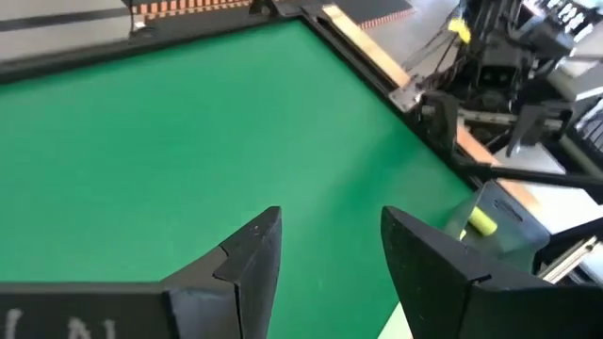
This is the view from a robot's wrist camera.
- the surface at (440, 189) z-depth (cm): 59.8
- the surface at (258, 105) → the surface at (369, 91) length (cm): 28.4
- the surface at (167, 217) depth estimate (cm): 35.7
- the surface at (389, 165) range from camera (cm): 57.3
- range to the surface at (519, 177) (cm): 54.0
